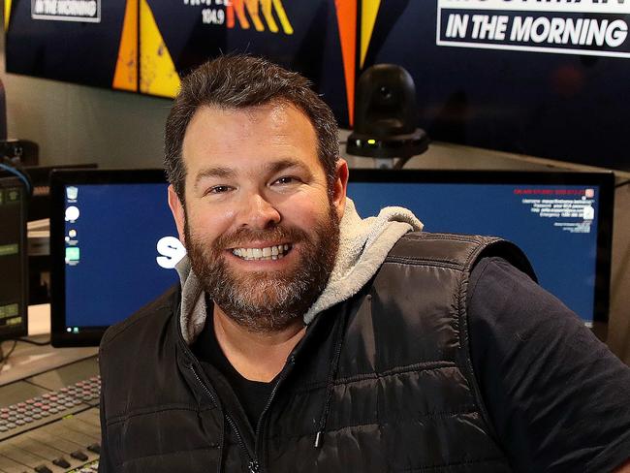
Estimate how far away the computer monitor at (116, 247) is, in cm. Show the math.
Endpoints: (95, 169), (95, 345)
Physical size ≈ 39.4 cm
Apparent size = 345 − 169 = 176 px
Focal length ≈ 1000 px
Distance from the camera = focal length × physical size / apparent size = 1000 × 39.4 / 176 = 223.9 cm
